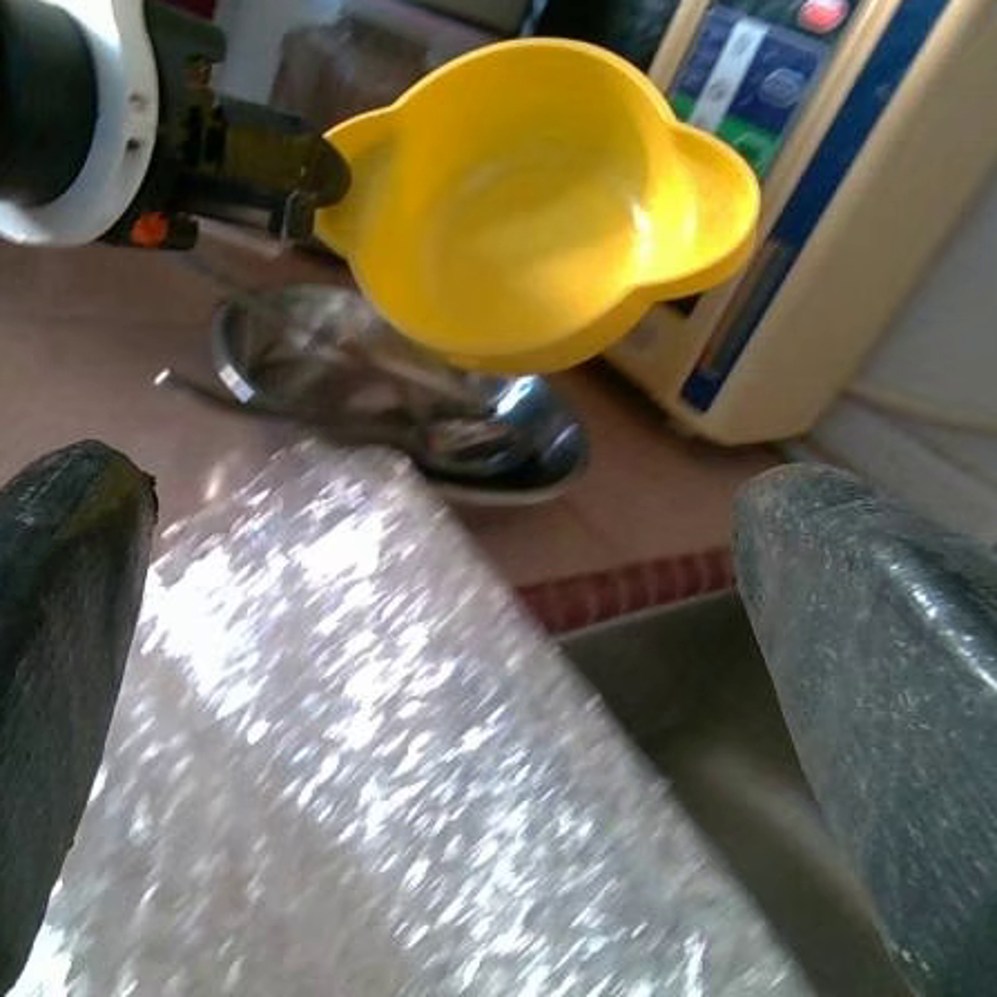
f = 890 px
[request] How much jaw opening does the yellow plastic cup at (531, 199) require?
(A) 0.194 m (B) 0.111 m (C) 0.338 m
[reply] B
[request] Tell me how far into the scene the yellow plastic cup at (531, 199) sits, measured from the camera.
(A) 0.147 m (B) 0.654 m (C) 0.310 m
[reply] C
